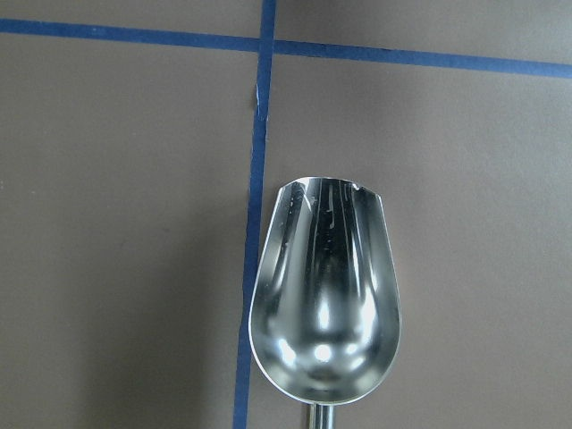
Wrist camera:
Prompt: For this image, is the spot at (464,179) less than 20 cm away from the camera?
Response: No

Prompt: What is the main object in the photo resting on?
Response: A flat grey-brown surface with blue lines

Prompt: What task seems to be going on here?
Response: No clear task; a scoop is lying still

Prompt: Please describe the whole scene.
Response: A shiny metal scoop lies on a flat grey-brown surface, with its handle running off the bottom of the photo. Two blue lines cross on the surface, one running beside the scoop and the other across the top. The scoop is empty, with bright reflections inside its bowl.

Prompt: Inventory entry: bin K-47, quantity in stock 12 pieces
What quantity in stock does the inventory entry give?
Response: The entry gives a quantity of 12 pieces in stock.

